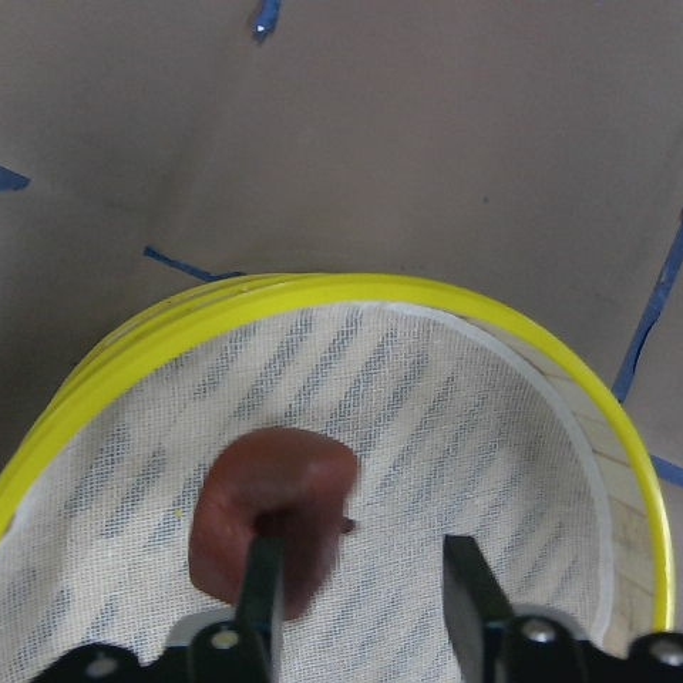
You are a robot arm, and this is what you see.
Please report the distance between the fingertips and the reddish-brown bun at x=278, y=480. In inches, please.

1.3 inches

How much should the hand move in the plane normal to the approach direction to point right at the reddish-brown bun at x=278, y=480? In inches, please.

left 0.8 inches / up 0.8 inches

